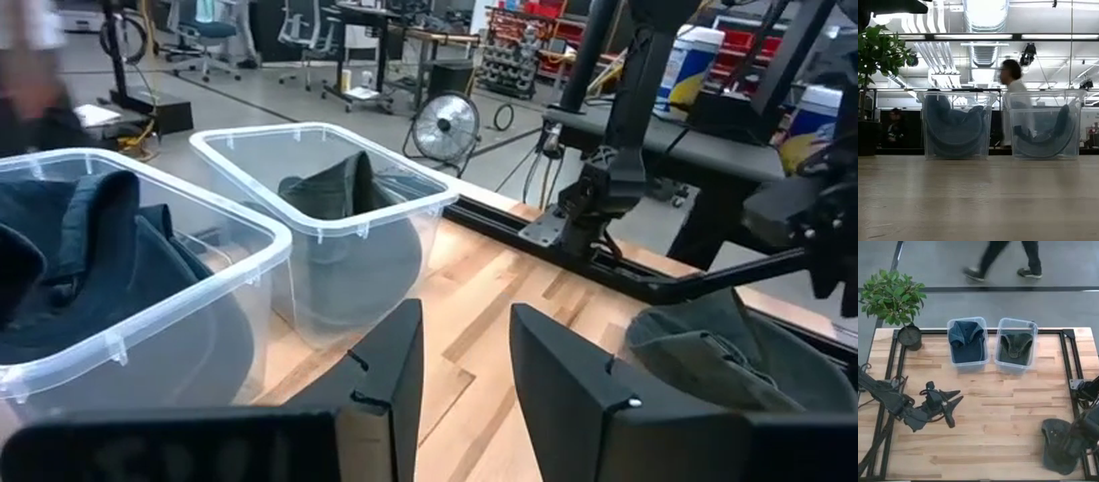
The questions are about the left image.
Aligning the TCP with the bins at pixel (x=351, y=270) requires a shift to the left.
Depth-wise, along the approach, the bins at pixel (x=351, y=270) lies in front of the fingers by 28.1 cm.
